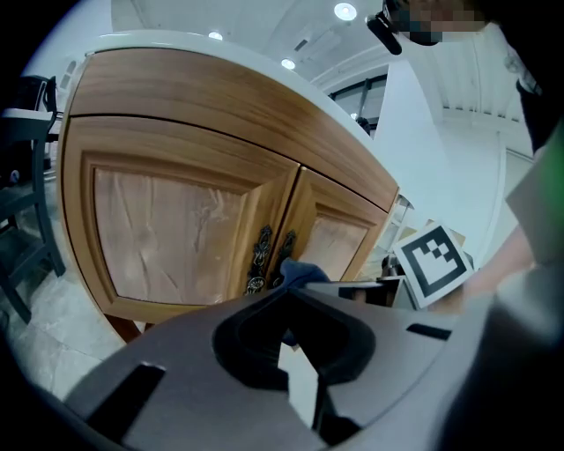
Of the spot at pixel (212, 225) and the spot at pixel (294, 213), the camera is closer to the spot at pixel (212, 225).
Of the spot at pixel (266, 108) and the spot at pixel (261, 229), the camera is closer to the spot at pixel (266, 108).
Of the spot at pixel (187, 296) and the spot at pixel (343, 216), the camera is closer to the spot at pixel (187, 296).
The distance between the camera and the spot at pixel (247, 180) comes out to 13 centimetres.
